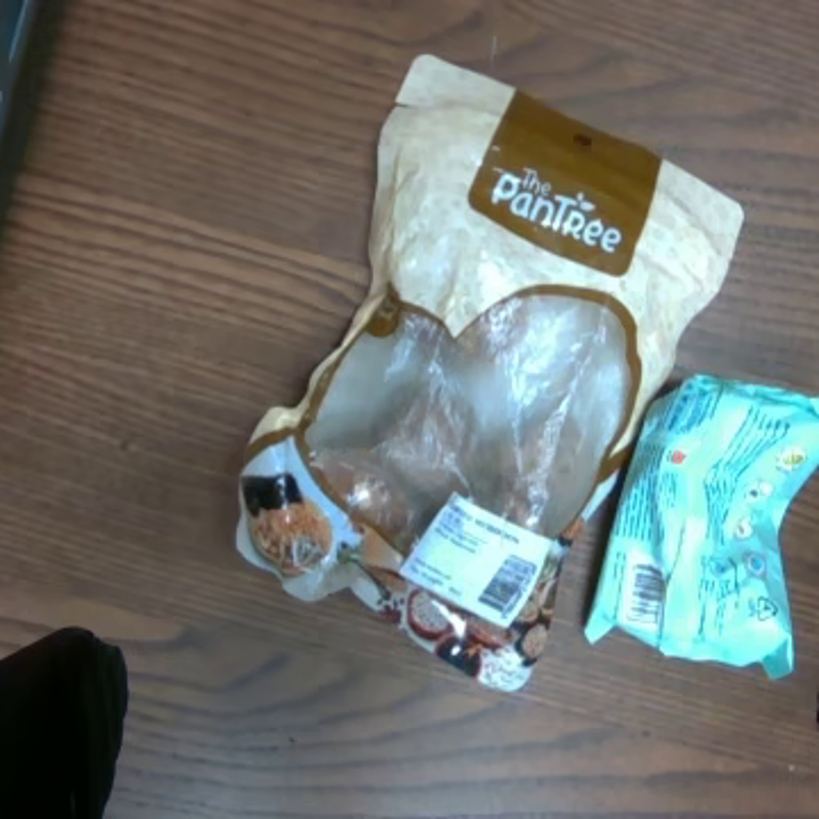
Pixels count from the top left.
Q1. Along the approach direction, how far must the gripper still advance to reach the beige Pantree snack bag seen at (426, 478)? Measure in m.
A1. 0.166 m

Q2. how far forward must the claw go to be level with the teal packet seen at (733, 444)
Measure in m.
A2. 0.181 m

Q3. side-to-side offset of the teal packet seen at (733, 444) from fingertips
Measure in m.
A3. 0.104 m to the right

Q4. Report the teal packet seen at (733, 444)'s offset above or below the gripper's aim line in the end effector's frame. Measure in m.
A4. 0.066 m down

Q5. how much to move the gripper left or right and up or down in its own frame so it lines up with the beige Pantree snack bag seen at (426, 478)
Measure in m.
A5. 0.014 m to the left; 0.072 m down

